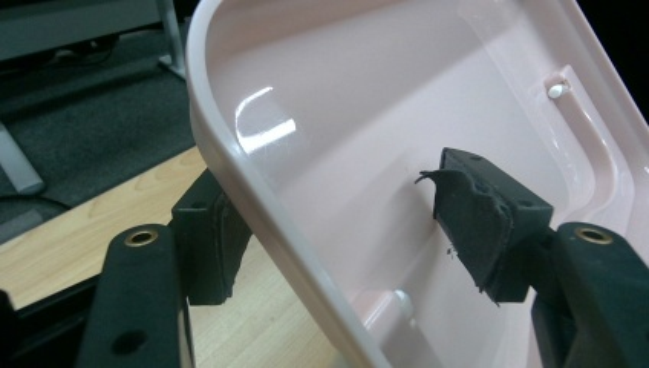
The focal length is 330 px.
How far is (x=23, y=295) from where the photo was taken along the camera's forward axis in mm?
225

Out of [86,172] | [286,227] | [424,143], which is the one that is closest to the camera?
[286,227]

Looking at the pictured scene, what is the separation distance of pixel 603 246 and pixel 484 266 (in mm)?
27

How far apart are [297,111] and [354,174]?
0.101ft

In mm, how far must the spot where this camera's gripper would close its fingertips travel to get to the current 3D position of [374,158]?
30

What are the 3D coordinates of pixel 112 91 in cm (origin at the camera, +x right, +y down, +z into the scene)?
(-95.5, -41.8, 148.3)

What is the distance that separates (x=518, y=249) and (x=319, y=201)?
2.30 inches

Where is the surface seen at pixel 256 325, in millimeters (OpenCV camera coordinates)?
(-47, 97, 228)

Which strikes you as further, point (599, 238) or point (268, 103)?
point (268, 103)

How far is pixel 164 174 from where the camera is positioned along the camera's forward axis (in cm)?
31.5

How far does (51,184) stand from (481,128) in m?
1.37

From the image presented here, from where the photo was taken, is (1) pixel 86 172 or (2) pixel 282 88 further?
(1) pixel 86 172

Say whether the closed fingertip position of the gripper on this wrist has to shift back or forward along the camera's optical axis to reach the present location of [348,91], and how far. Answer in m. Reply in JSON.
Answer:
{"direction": "forward", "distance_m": 0.029}

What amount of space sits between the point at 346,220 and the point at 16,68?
2.02m

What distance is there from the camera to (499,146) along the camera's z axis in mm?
182

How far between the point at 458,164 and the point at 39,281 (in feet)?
0.94

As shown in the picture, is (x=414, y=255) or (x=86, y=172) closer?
(x=414, y=255)

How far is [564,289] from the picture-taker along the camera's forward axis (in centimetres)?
6.4

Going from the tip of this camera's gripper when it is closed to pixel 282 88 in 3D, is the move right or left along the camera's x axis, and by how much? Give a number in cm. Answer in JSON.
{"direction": "left", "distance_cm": 1.9}

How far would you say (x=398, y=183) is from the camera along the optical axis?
0.444 ft

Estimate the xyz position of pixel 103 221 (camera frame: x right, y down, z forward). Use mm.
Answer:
(-182, 31, 272)

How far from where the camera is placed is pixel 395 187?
0.13m

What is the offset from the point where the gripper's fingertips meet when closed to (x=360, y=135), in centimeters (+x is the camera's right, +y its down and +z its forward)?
(1.0, -1.5, 2.6)

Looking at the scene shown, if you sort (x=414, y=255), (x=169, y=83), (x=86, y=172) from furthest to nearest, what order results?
(x=169, y=83)
(x=86, y=172)
(x=414, y=255)

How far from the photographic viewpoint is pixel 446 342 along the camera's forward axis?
119 mm

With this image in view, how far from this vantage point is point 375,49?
6.09 inches

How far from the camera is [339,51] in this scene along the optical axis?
0.456 ft
